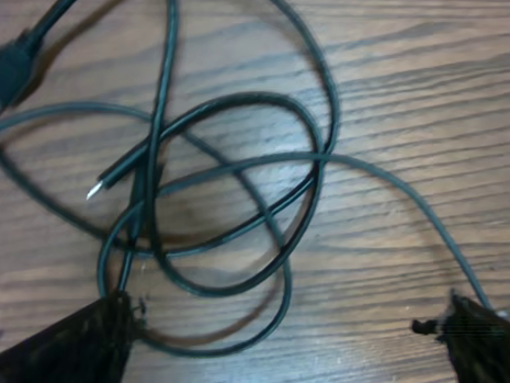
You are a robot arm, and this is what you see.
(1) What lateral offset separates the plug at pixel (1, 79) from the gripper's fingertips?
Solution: 12.6 cm to the left.
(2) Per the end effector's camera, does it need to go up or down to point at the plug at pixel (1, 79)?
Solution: Up.
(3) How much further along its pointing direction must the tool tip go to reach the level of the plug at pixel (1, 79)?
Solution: 8.7 cm.
